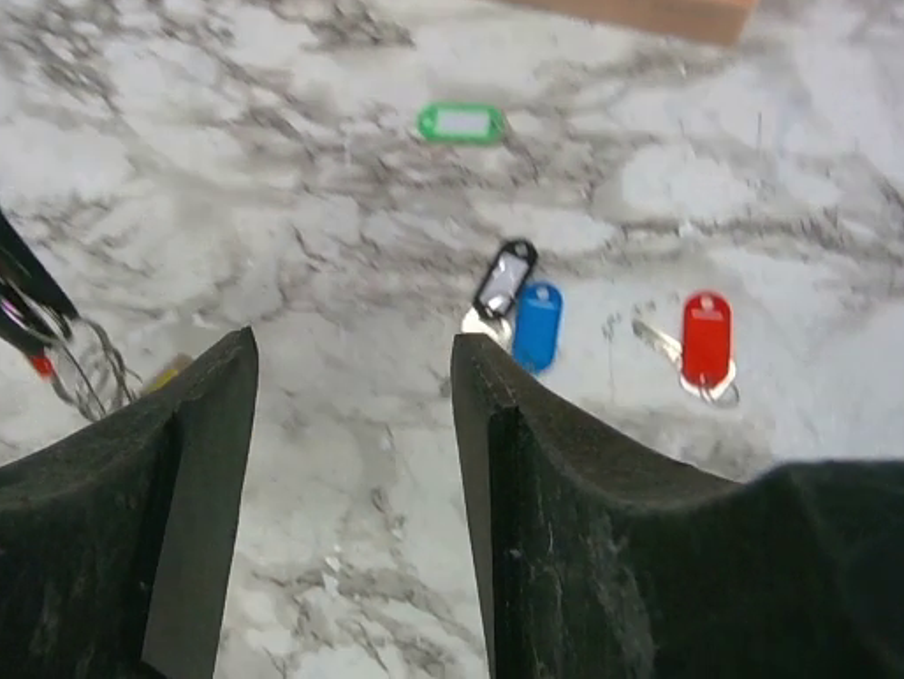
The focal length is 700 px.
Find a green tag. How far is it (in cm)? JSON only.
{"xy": [442, 124], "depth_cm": 40.2}
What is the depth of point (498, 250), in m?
0.38
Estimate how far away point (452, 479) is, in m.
0.36
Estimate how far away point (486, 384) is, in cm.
11.0
